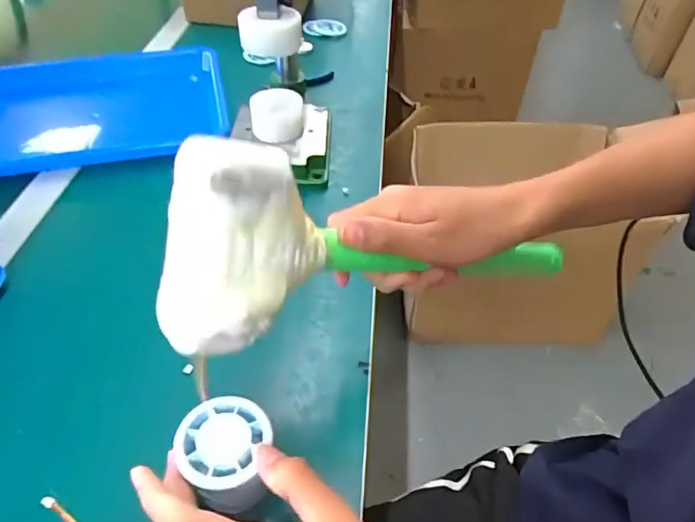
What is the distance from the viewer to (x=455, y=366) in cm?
128.9

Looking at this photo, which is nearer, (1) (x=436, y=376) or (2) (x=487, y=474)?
(2) (x=487, y=474)

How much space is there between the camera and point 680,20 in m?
1.978

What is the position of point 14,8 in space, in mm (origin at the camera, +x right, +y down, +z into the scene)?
(-835, -632, 1240)

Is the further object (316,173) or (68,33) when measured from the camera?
(68,33)

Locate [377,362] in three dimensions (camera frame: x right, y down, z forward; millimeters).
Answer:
(77, 262, 1280)

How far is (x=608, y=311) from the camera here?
1.226 m

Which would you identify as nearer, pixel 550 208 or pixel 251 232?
pixel 251 232

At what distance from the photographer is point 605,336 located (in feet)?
4.060

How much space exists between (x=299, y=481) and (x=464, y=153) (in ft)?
3.676

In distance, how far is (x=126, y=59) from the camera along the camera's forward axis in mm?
697

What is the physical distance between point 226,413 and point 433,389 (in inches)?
41.53

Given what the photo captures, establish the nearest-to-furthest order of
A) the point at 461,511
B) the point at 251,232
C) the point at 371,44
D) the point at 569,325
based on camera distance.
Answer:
1. the point at 251,232
2. the point at 461,511
3. the point at 371,44
4. the point at 569,325

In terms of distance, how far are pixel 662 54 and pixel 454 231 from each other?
89.41 inches

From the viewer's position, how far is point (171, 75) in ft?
2.363

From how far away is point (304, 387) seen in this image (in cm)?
39.1

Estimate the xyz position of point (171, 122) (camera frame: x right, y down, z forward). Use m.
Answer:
(-0.266, -0.209, 0.747)

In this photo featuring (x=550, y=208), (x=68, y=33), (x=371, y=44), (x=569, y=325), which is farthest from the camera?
(x=68, y=33)

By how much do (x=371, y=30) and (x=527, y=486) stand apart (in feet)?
2.444

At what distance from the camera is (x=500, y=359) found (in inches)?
50.50

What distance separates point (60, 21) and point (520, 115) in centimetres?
180.7

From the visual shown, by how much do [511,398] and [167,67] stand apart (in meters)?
1.087

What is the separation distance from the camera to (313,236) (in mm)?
282
